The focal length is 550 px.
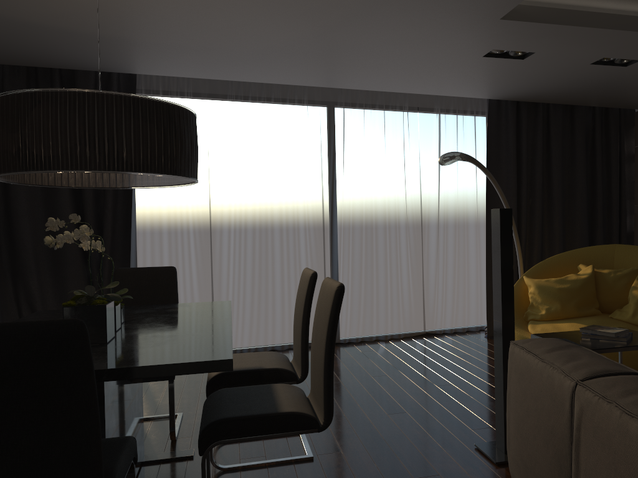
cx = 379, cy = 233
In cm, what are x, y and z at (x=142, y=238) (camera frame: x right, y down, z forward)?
(-214, 4, 494)

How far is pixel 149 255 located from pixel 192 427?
2171mm

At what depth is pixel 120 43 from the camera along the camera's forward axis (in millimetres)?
3799

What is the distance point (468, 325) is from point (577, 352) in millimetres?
4076

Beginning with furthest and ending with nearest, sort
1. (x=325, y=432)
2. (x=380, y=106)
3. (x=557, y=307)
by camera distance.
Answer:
(x=380, y=106)
(x=557, y=307)
(x=325, y=432)

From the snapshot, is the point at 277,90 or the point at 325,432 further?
the point at 277,90

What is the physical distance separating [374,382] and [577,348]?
7.37 feet

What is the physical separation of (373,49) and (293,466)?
286 centimetres

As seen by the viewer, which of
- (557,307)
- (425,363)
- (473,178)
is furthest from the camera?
(473,178)

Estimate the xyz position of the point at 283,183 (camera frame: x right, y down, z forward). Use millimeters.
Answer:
(-947, -496, 5403)

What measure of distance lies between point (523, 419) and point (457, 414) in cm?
130

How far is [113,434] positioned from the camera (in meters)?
2.16

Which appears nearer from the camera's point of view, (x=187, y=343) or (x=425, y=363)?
(x=187, y=343)

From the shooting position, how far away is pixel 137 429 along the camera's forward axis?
8.84 ft

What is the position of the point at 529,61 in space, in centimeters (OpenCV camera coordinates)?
(120, -138, 439)

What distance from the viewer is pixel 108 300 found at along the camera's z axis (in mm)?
2150

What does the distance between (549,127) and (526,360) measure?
4387 mm

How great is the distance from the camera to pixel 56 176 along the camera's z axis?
2241mm

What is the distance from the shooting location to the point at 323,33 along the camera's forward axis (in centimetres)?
368

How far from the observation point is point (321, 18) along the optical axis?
3427 millimetres

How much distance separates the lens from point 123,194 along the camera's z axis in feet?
15.7

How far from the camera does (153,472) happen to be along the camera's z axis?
2705 millimetres

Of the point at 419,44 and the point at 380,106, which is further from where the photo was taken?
the point at 380,106
